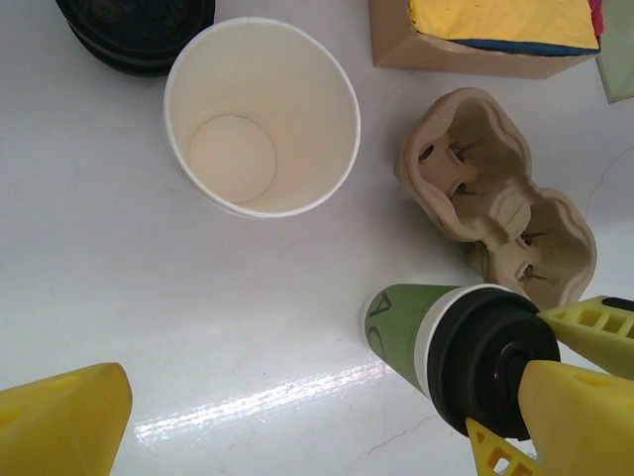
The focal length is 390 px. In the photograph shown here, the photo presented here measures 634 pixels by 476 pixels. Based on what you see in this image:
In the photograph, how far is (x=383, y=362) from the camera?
13.25 inches

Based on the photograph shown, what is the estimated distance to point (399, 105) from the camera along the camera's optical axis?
340 mm

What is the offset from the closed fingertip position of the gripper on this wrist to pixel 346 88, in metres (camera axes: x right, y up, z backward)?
(0.012, 0.105, -0.090)

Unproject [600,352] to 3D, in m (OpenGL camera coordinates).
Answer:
(0.154, -0.062, -0.209)

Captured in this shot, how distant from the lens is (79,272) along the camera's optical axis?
0.835ft

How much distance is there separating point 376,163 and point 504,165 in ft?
0.356

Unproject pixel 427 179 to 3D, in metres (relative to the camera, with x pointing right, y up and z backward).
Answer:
(0.094, 0.049, -0.334)

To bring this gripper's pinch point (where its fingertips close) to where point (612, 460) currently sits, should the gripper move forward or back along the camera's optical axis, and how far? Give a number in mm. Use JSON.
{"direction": "back", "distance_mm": 28}

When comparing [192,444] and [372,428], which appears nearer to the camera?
[192,444]

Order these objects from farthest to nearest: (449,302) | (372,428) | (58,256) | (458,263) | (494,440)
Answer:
(458,263), (372,428), (58,256), (449,302), (494,440)

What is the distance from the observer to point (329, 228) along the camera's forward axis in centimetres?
31.8

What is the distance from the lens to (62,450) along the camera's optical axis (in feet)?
0.236

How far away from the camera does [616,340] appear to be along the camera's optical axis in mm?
191

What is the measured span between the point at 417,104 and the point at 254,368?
26.3cm

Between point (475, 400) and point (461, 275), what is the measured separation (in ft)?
0.567

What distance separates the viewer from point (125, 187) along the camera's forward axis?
10.38 inches

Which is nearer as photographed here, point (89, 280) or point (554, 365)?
point (554, 365)

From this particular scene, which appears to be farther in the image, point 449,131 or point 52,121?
point 449,131

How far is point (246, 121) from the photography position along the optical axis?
271 millimetres

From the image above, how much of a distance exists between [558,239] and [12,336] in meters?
0.430

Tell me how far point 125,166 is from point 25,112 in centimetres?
6.5

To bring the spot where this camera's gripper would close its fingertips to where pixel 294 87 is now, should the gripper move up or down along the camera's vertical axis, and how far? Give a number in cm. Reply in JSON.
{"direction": "up", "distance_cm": 11.5}

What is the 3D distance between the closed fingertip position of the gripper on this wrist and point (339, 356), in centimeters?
23.7

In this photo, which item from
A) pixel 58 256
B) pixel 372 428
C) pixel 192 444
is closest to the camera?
pixel 58 256

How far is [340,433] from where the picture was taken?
1.059 ft

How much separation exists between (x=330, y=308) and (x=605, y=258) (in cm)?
34.1

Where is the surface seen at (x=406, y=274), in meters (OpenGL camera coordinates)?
(0.079, -0.032, -0.344)
